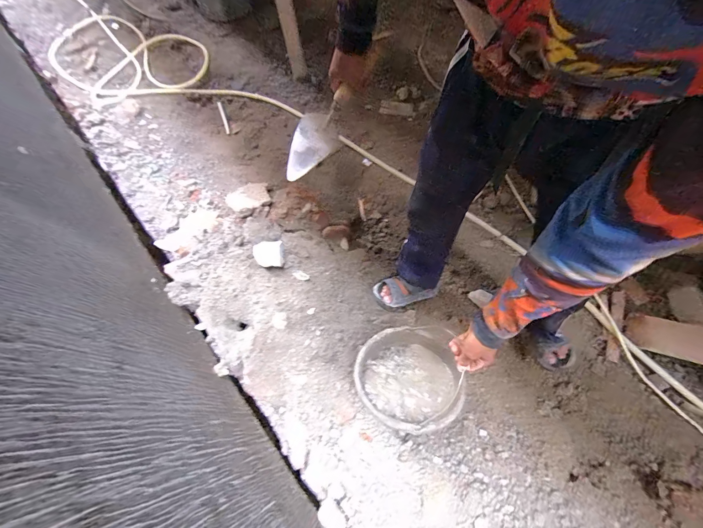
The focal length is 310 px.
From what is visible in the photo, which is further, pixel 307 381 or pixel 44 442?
pixel 307 381

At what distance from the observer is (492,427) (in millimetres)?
798

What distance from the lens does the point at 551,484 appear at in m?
0.728

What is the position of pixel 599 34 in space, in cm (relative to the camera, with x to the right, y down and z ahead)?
(16.8, -15.6, 20.8)

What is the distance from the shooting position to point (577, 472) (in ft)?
2.696

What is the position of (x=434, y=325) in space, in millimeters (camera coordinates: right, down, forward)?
(280, 206, 1027)

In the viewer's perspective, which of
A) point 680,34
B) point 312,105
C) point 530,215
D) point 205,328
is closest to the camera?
point 680,34

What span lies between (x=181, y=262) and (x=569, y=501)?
1.267 m

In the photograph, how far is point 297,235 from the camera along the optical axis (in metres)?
1.096

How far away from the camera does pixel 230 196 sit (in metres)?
1.511

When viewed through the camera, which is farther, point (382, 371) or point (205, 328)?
point (205, 328)

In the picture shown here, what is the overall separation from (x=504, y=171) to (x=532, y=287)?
3.476 ft

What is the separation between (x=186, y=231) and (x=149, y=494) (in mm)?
1145

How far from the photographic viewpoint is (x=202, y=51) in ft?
6.753

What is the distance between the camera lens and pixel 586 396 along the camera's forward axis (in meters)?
1.009

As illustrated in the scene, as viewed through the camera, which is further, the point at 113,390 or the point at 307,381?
the point at 307,381

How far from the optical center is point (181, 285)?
96.2 centimetres

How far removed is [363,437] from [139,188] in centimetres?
152.8

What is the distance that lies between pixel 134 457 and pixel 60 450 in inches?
3.82

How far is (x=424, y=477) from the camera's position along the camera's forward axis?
2.407 ft

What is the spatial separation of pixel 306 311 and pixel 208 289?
1.070ft

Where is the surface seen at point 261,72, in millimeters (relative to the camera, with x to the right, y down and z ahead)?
(-557, -1190, 1901)

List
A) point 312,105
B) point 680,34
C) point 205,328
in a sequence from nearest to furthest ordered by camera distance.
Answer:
point 680,34 → point 205,328 → point 312,105
